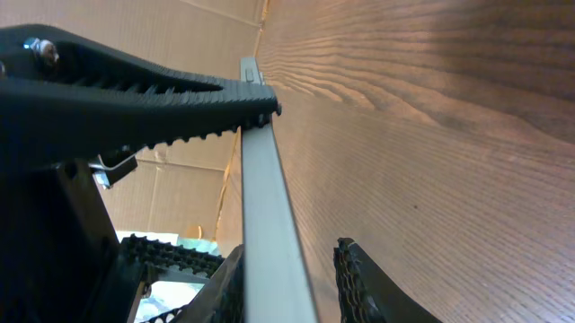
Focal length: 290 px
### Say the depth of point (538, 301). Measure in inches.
roughly 5.6 inches

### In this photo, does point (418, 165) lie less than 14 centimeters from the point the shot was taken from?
no

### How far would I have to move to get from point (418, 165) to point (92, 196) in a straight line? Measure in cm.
roughly 20.8 centimeters

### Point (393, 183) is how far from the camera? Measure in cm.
roughly 24.1 centimeters

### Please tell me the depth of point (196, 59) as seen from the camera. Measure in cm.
roughly 66.5 centimeters

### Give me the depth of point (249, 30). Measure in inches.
roughly 26.8 inches

